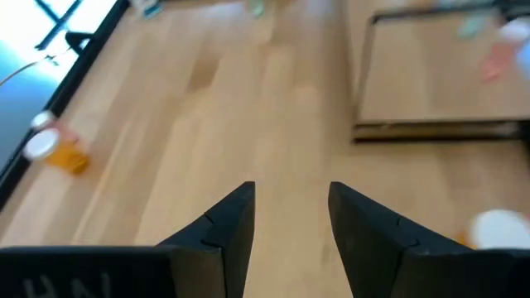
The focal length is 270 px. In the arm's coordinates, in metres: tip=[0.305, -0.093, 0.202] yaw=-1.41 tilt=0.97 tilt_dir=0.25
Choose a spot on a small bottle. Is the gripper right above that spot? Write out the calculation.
Small bottle: pixel (48, 148)
Where the gripper would land: (304, 283)
Offset right in the picture: about -0.332 m
Offset up in the picture: about 0.163 m
Picture right, in the arm's axes = (cos(yaw), sin(yaw)) = (cos(-1.41), sin(-1.41)) = (0.160, -0.987)
Picture up, in the arm's axes = (-sin(yaw), cos(yaw)) = (0.987, 0.160)
Move = offset right * picture right + offset up * picture up = -0.332 * (0.160, -0.987) + 0.163 * (0.987, 0.160) = (0.108, 0.354) m
Target = tip + move = (0.305, -0.093) + (0.108, 0.354) = (0.413, 0.261) m
Distance to move = sqrt(0.108^2 + 0.354^2) = 0.370 m
Lined up (within 0.02 m)? 0.370 >= 0.02, so no
